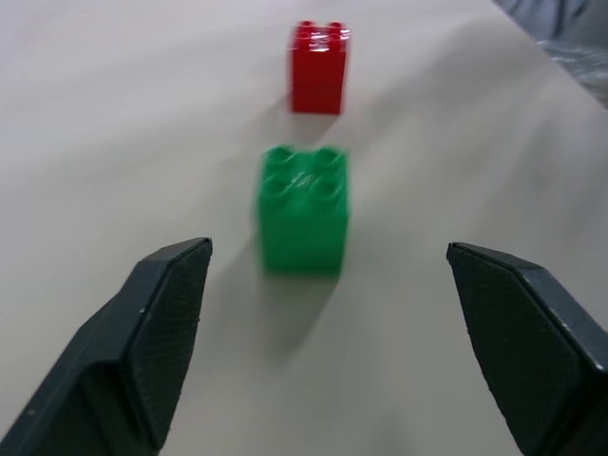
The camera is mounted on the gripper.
Query: does the spot at <384, 132> exceed 9 centimetres in distance from the camera
Result: Yes.
Query: what's the real distance the spot at <292, 381> to the spot at <265, 289>
Result: 3.9 centimetres.
Query: How far does the camera sit from the spot at <265, 289>?
Result: 14.6 centimetres.
Query: how far behind the spot at <148, 432>, depth-wise, is the spot at <198, 283>?
Result: 2.5 centimetres.
Query: Give the depth of the spot at <322, 305> relative to the camera.
Result: 14.0 centimetres.
